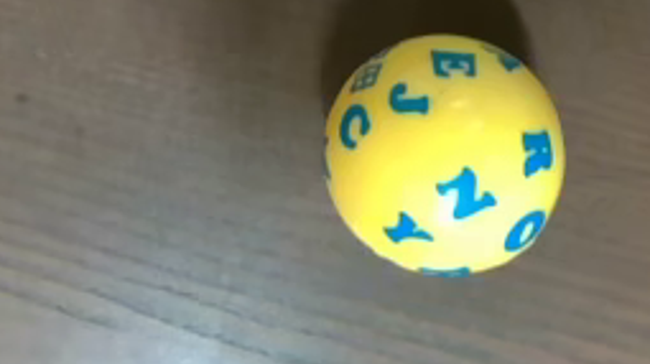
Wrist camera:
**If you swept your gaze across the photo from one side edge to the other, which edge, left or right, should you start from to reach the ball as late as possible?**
Left

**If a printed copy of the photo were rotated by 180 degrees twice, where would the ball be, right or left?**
Right

